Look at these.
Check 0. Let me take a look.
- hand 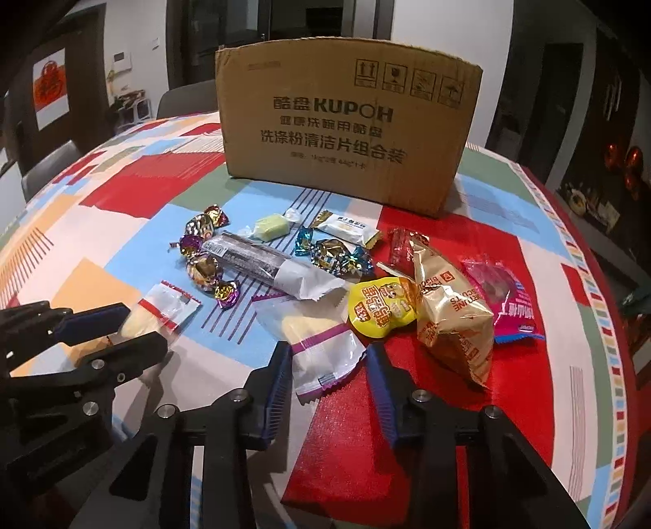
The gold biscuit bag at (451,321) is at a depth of 10.1 centimetres.
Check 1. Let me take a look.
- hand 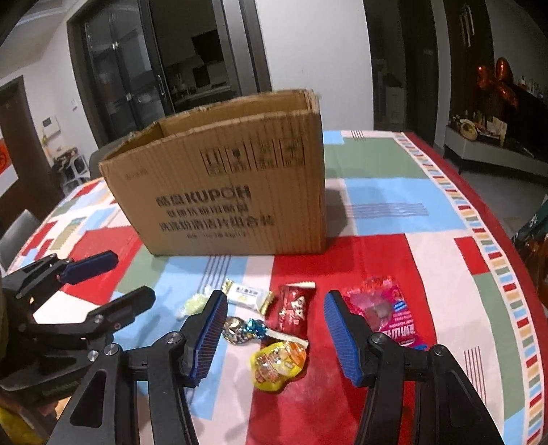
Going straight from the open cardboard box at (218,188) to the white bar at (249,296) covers 10.2 centimetres.
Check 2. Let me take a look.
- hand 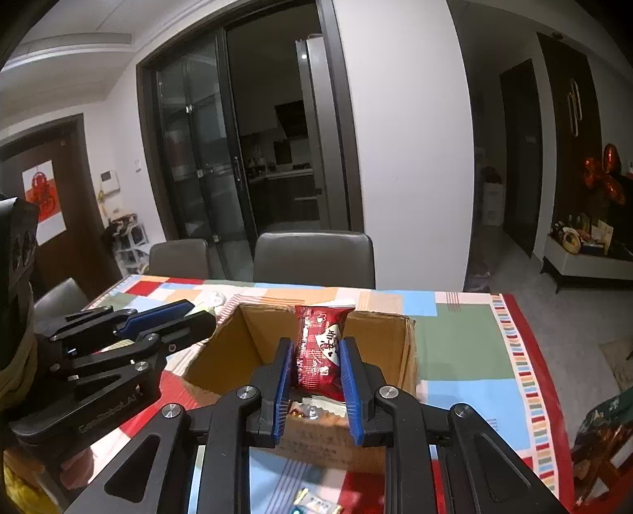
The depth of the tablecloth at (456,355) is 37.1 centimetres.
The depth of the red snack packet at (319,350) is 11.4 centimetres.
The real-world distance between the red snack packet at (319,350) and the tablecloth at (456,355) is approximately 37.7 centimetres.
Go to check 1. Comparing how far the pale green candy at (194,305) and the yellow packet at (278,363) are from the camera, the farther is the pale green candy.
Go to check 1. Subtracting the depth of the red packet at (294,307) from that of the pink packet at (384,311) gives -2.3 centimetres.
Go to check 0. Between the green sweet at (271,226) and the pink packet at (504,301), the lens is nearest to the pink packet.
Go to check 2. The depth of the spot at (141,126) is 141.0 centimetres.
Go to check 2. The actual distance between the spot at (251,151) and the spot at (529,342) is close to 407.1 centimetres.
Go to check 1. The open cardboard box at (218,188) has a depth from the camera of 18.9 centimetres.
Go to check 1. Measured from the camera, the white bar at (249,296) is 19.9 centimetres away.
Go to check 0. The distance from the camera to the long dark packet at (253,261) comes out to 15.2 centimetres.
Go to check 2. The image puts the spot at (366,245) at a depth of 65.1 centimetres.
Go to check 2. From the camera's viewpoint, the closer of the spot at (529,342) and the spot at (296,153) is the spot at (529,342).
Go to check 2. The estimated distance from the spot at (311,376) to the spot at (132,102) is 231.2 centimetres.
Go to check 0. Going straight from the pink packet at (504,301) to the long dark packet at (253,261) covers 16.2 centimetres.
